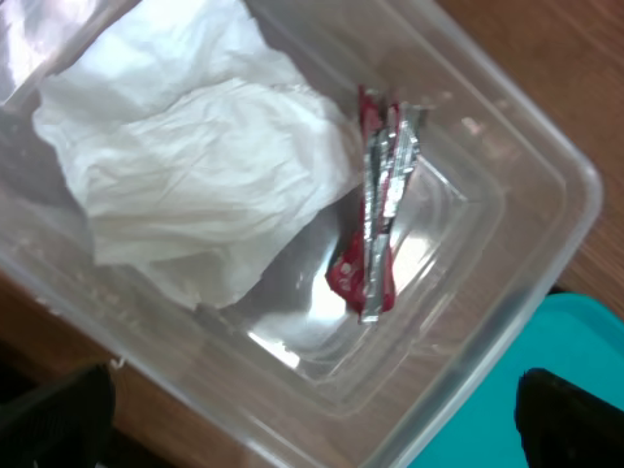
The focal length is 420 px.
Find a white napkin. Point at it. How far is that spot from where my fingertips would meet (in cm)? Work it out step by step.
Where the fingertips would meet: at (313, 385), depth: about 9.5 cm
White napkin: at (195, 135), depth: about 22.8 cm
Forward = object depth - fingertip depth = 22.8 - 9.5 = 13.3 cm
Right of the fingertips: about -6.5 cm
Down from the fingertips: about -8.8 cm
Distance = sqrt(forward^2 + right^2 + down^2) = sqrt(13.3^2 + (-6.5)^2 + (-8.8)^2) = 17.2 cm
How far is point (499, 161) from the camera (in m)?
0.232
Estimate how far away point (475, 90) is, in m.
0.190
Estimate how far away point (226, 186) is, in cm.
22.8
